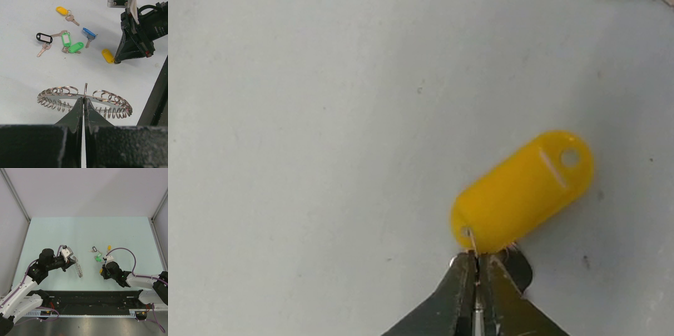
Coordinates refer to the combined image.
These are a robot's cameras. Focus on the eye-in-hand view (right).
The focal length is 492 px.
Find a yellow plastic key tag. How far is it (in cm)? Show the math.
Pixel: (522, 193)
Endpoints: (456, 238), (587, 146)
Apparent span = √((587 − 456)² + (238 − 146)²) = 160 px
Physical span ≈ 4.9 cm
Distance from the camera = focal length × physical span / apparent span = 492 × 4.9 / 160 = 15.1 cm
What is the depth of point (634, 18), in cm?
14.0
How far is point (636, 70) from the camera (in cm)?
14.1
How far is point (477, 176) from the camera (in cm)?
15.5
